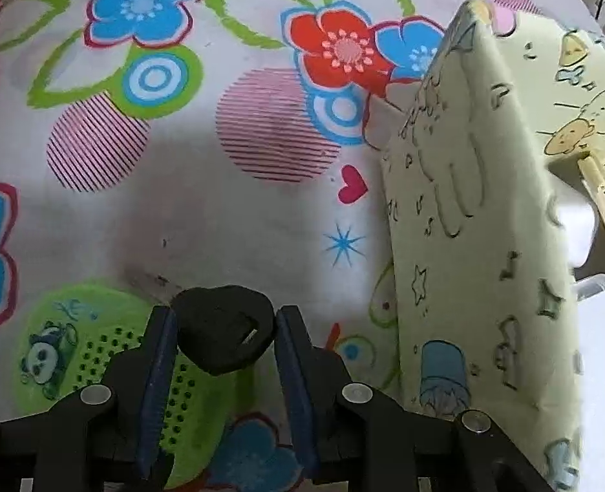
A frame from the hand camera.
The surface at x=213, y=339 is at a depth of 11.7 cm.
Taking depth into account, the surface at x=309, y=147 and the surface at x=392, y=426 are 13.3 cm apart.
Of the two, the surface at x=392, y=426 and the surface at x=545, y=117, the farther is the surface at x=545, y=117.
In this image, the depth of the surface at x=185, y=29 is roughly 19.3 cm.
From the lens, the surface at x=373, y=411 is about 7.7 cm away.
